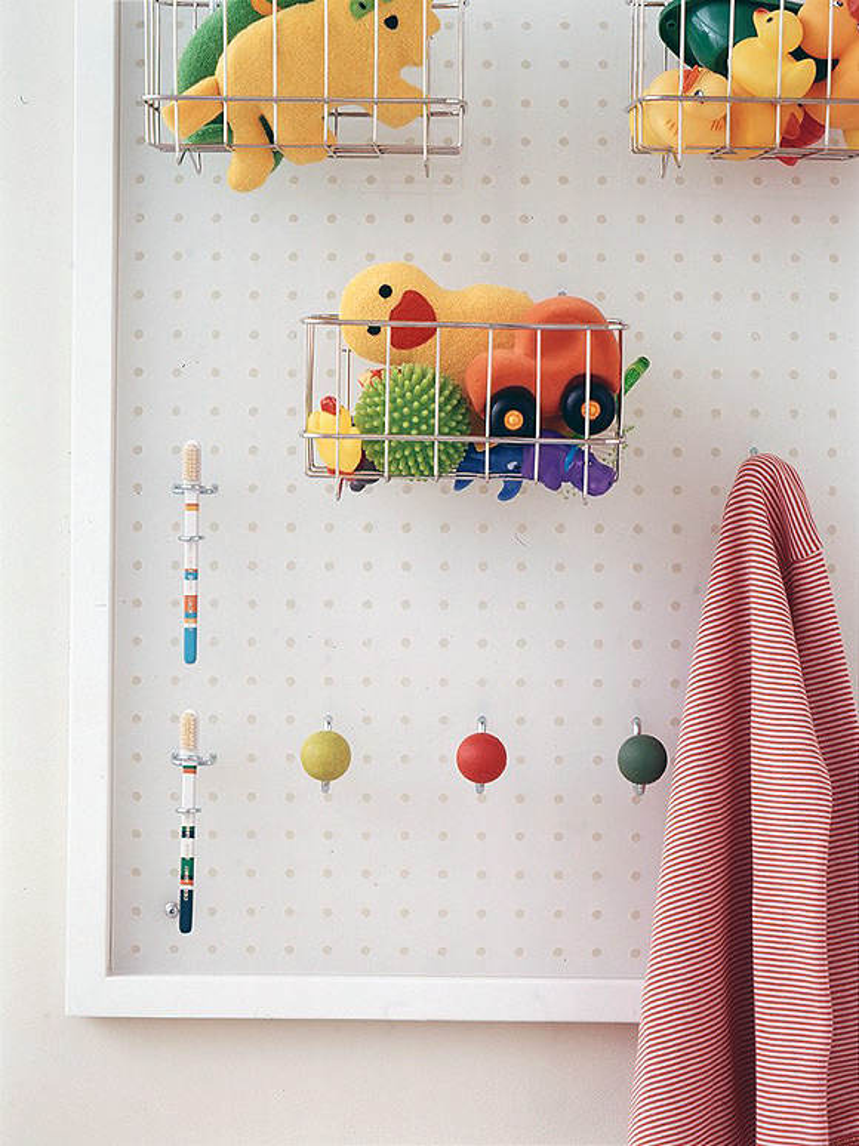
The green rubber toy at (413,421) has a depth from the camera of 117.8 cm.
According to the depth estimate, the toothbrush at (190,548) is 127.0 cm from the camera.
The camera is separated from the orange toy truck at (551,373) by 118.5 cm.
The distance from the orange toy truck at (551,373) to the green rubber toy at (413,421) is 9.2 cm.
